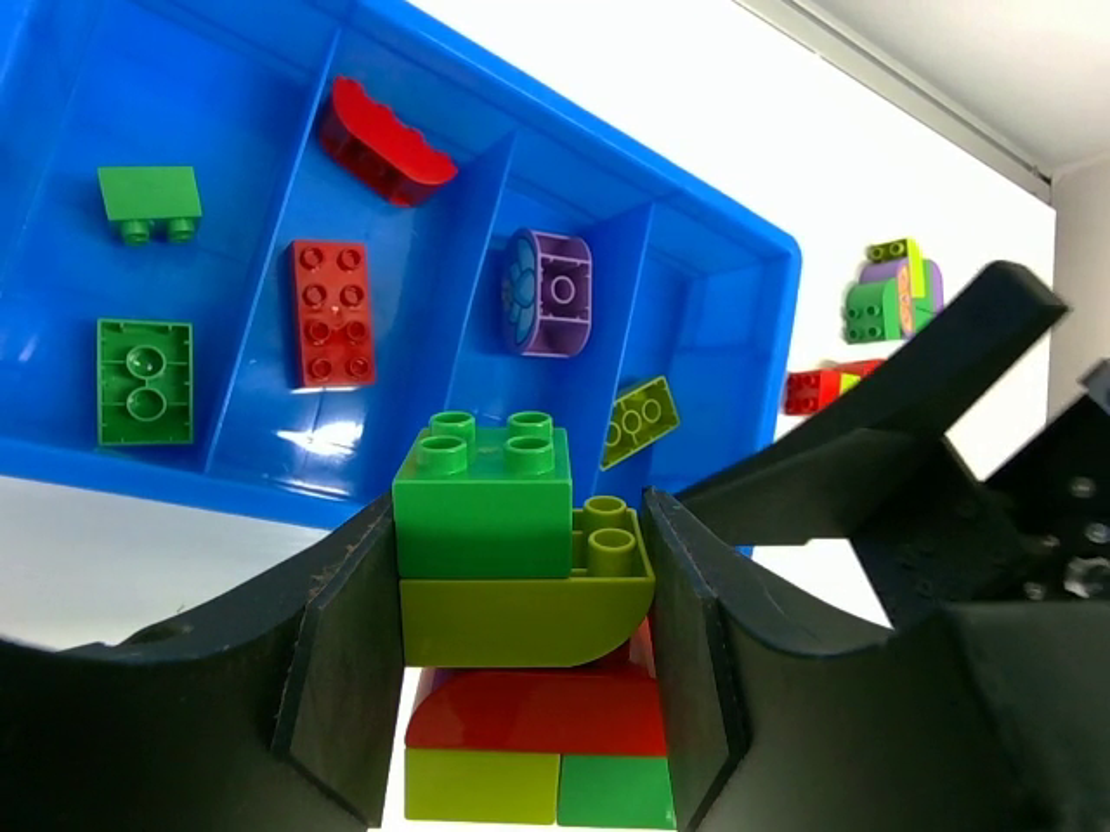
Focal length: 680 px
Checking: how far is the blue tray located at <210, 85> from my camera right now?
approximately 29 cm
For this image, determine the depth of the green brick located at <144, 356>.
approximately 26 cm
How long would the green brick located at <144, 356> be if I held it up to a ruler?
approximately 5 cm
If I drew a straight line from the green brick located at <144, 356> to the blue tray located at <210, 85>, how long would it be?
approximately 12 cm
